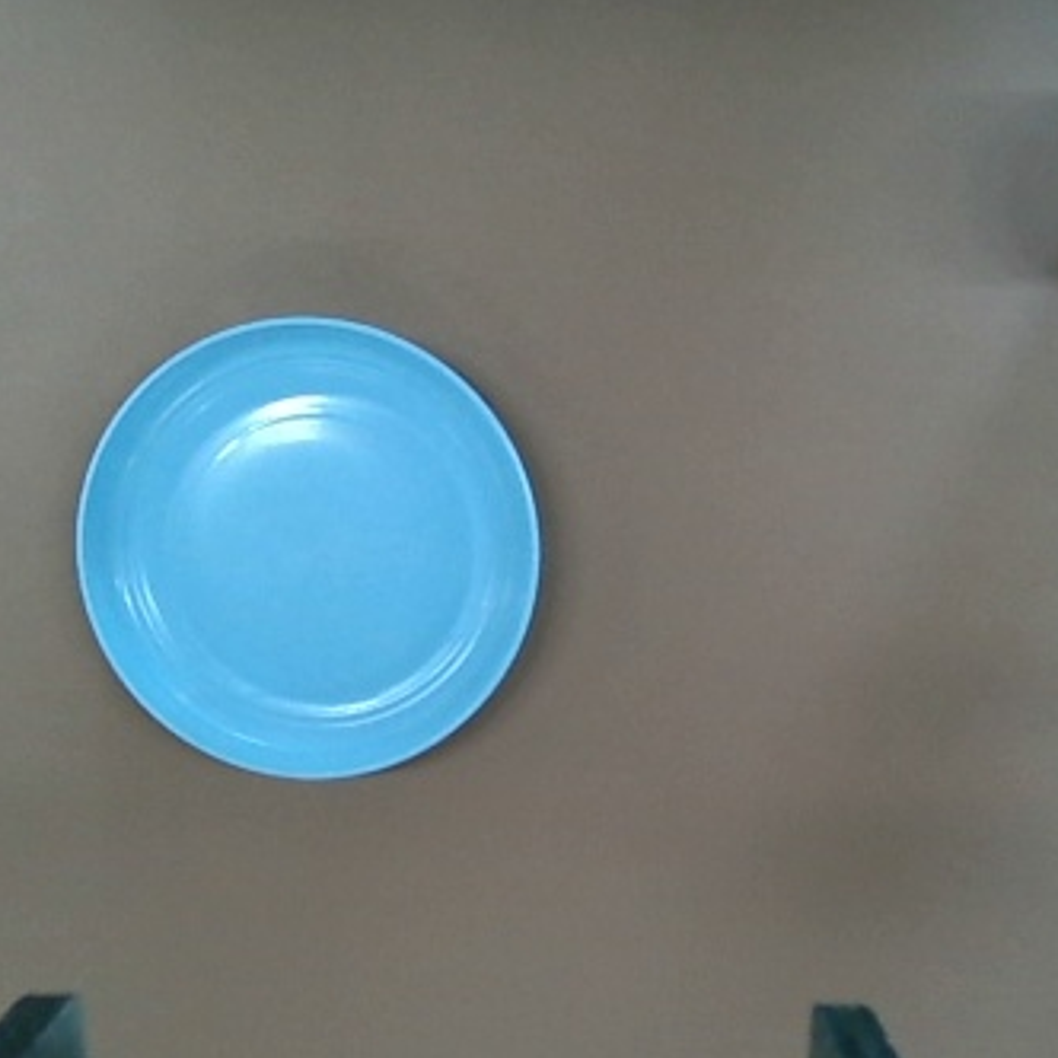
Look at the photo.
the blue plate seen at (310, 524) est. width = 20.0 centimetres
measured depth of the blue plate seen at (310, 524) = 54.7 centimetres
